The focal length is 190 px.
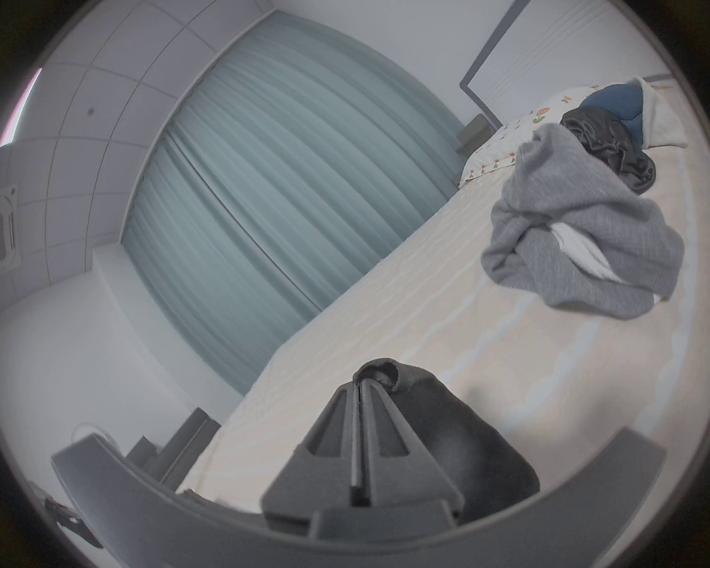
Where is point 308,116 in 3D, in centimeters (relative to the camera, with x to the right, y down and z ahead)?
(-31.6, -116.7, 104.1)

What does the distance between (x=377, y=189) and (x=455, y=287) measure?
1.07 meters

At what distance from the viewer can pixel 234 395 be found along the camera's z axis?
6.013ft

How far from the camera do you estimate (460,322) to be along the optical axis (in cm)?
21.1

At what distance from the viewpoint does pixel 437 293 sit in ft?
1.02

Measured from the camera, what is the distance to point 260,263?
136.7 centimetres

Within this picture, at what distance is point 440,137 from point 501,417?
1.59 m

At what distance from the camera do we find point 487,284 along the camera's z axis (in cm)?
22.0

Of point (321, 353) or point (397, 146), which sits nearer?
point (321, 353)

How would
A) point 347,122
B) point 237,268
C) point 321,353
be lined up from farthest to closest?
point 237,268 > point 347,122 > point 321,353

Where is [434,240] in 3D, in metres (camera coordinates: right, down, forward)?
(0.243, -0.134, 0.549)

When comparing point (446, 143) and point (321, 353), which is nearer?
point (321, 353)

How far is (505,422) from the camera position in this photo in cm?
9.1

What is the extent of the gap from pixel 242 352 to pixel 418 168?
7.158 feet

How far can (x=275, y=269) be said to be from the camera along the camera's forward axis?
4.488ft

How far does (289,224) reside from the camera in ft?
4.16

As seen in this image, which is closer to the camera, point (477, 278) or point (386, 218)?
point (477, 278)

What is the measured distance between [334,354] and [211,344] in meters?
2.01

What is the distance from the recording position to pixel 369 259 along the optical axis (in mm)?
1283

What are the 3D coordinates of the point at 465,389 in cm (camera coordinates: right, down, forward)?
(9.7, 9.1, 13.9)

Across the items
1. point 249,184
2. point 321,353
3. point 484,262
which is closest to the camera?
point 484,262

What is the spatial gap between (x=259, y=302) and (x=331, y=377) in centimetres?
133.5

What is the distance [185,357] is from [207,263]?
1.19 meters
